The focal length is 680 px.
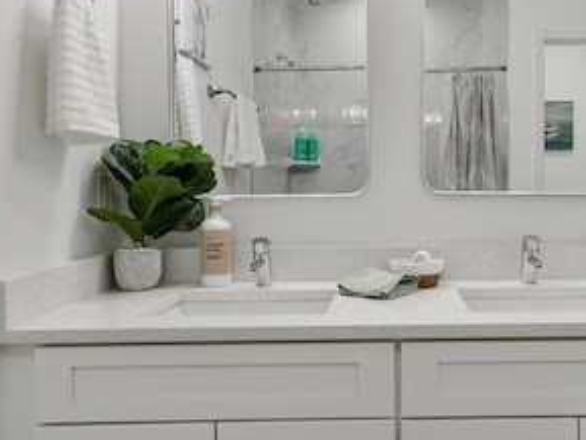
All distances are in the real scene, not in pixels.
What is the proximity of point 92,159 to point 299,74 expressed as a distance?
1.95 feet

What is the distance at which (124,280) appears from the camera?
6.28 feet

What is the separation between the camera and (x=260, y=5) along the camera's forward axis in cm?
195

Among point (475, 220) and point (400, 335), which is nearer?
point (400, 335)

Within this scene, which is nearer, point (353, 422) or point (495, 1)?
point (353, 422)

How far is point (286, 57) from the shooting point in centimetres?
195

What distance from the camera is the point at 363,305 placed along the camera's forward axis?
1.62 metres

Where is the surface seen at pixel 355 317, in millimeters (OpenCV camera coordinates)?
(138, 206, 1470)

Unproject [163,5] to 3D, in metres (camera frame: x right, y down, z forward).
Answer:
(-0.37, -0.62, 2.03)

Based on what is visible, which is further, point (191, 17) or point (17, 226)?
point (191, 17)

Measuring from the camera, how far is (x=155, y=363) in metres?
1.46

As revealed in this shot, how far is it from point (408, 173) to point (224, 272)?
1.91 ft

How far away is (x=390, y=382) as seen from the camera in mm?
1407

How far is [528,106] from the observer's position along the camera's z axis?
184cm

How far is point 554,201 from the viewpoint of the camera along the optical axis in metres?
1.88

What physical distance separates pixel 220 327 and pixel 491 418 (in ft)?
1.91

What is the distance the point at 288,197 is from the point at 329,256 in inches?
8.2

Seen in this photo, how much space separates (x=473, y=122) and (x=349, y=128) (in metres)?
0.35

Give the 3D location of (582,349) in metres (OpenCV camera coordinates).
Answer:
(0.59, 0.27, 1.34)

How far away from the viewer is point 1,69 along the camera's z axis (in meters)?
1.48

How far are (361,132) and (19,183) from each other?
88 cm
